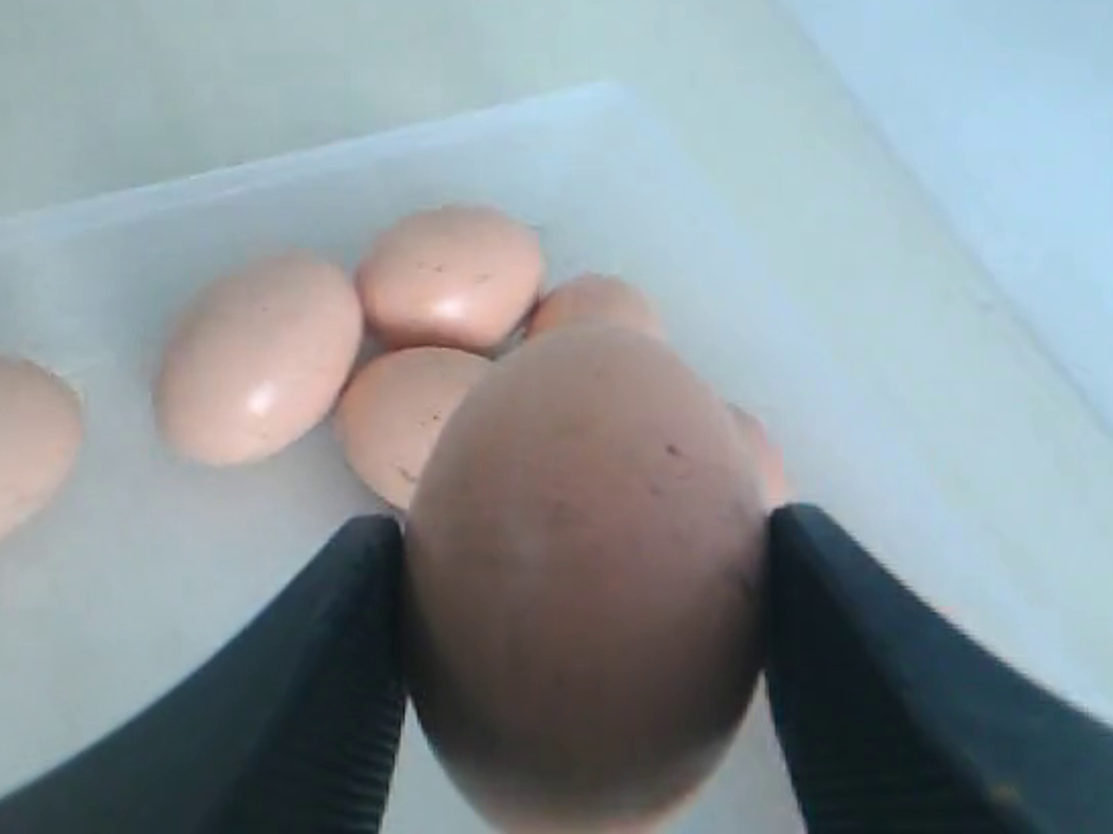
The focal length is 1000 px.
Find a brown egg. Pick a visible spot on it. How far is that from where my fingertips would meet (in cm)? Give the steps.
Where the fingertips would meet: pixel (582, 590), depth ~ 12.0 cm
Brown egg: pixel (587, 523), depth ~ 9.9 cm
Forward = object depth - fingertip depth = 9.9 - 12.0 = -2.1 cm
Right of the fingertips ~ 0.0 cm
Down from the fingertips ~ -1.3 cm
Total distance = sqrt(forward**2 + right**2 + down**2) = sqrt((-2.1)**2 + 0.0**2 + (-1.3)**2) = 2.5 cm
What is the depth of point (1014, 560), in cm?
35.4
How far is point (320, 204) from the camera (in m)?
0.255
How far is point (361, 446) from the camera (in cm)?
23.7
